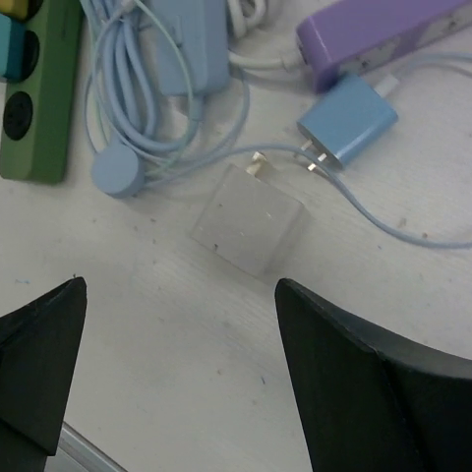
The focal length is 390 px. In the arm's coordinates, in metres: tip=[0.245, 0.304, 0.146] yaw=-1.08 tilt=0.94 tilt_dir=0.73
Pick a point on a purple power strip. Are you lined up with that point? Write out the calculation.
Purple power strip: pixel (382, 29)
Going straight down, the gripper lands at: (239, 272)
Offset right in the image ≈ 0.085 m
Offset up in the image ≈ 0.132 m
Image right, in the arm's axes = (cos(yaw), sin(yaw)) = (cos(-1.08), sin(-1.08)) = (0.471, -0.882)
Image up, in the arm's axes = (-sin(yaw), cos(yaw)) = (0.882, 0.471)
Move = offset right × image right + offset up × image up = 0.085 × (0.471, -0.882) + 0.132 × (0.882, 0.471) = (0.156, -0.013) m
New position = tip + move = (0.245, 0.304) + (0.156, -0.013) = (0.401, 0.291) m
Length of the move = √(0.156² + (-0.013)²) = 0.157 m
Lined up (within 0.02 m)? 0.157 ≥ 0.02, so no
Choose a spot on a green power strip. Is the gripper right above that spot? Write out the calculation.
Green power strip: pixel (53, 74)
Going straight down, the gripper lands at: (239, 272)
Offset right in the image ≈ -0.131 m
Offset up in the image ≈ 0.145 m
Image right, in the arm's axes = (cos(yaw), sin(yaw)) = (cos(-1.08), sin(-1.08)) = (0.471, -0.882)
Image up, in the arm's axes = (-sin(yaw), cos(yaw)) = (0.882, 0.471)
Move = offset right × image right + offset up × image up = -0.131 × (0.471, -0.882) + 0.145 × (0.882, 0.471) = (0.066, 0.184) m
New position = tip + move = (0.245, 0.304) + (0.066, 0.184) = (0.311, 0.488) m
Length of the move = √(0.066² + 0.184²) = 0.195 m
Lined up (within 0.02 m)? 0.195 ≥ 0.02, so no
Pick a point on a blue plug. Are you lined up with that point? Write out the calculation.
Blue plug: pixel (348, 120)
Going straight down, the gripper lands at: (239, 272)
Offset right in the image ≈ 0.071 m
Offset up in the image ≈ 0.092 m
Image right, in the arm's axes = (cos(yaw), sin(yaw)) = (cos(-1.08), sin(-1.08)) = (0.471, -0.882)
Image up, in the arm's axes = (-sin(yaw), cos(yaw)) = (0.882, 0.471)
Move = offset right × image right + offset up × image up = 0.071 × (0.471, -0.882) + 0.092 × (0.882, 0.471) = (0.115, -0.019) m
New position = tip + move = (0.245, 0.304) + (0.115, -0.019) = (0.360, 0.285) m
Length of the move = √(0.115² + (-0.019)²) = 0.117 m
Lined up (within 0.02 m)? 0.117 ≥ 0.02, so no
